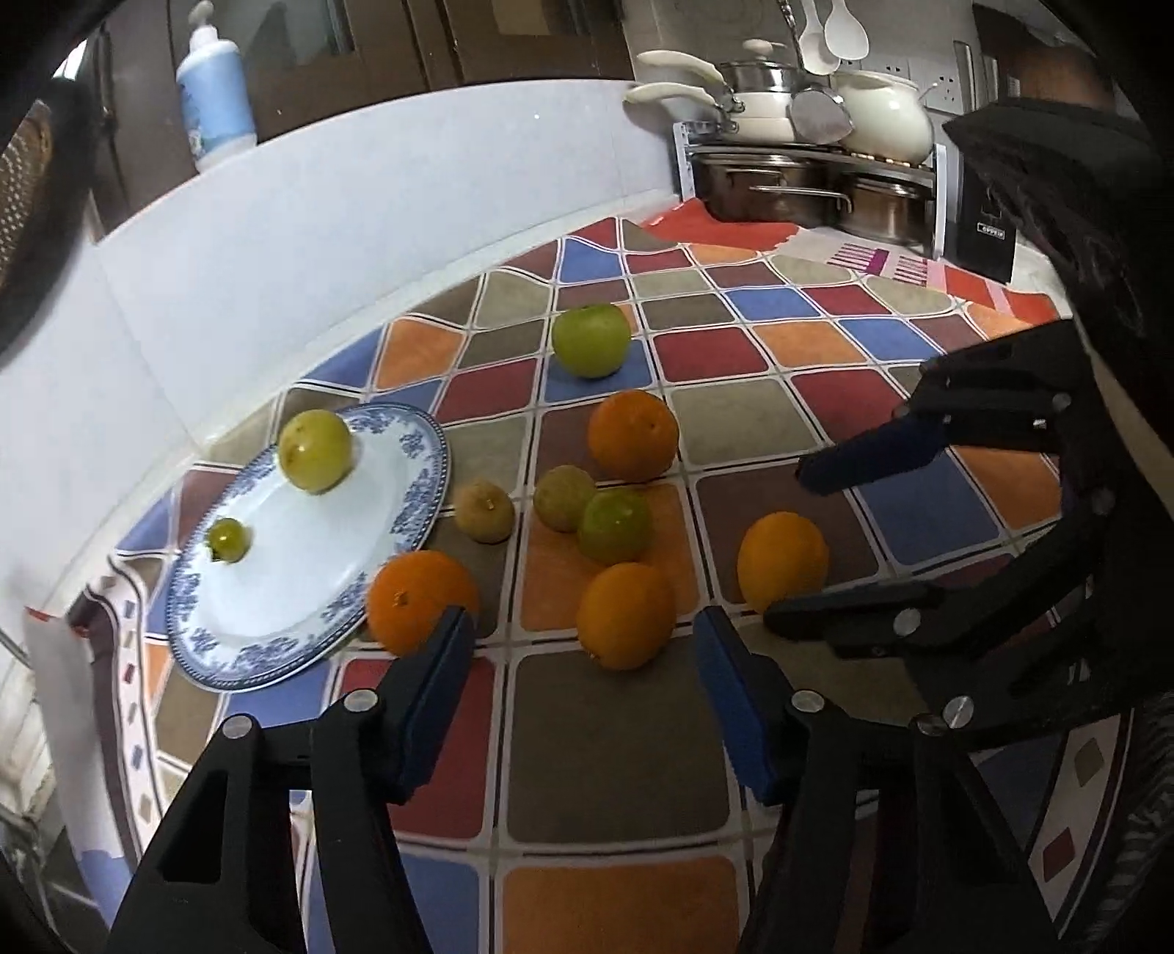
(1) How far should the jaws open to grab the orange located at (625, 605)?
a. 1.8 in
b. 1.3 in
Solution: b.
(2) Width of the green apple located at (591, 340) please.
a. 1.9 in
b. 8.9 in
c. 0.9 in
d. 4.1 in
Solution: a.
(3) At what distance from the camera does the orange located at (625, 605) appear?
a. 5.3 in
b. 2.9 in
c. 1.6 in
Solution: a.
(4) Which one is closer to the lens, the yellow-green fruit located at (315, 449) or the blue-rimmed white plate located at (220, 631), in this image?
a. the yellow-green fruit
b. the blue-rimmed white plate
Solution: b.
